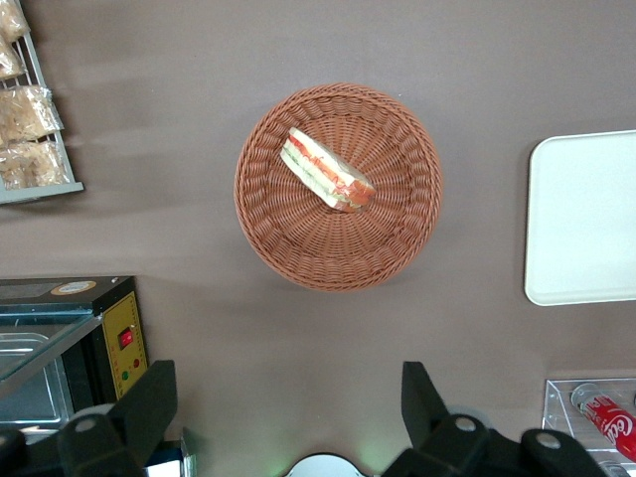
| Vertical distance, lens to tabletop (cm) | 59.7 |
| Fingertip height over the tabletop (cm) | 45.2 |
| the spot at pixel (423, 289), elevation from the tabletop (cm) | 0.0 |
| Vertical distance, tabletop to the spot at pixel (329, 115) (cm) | 1.7 |
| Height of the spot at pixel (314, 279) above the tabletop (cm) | 4.8 |
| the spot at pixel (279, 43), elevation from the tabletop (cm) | 0.0 |
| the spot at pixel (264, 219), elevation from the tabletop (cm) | 2.4 |
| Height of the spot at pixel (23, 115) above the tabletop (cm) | 5.2 |
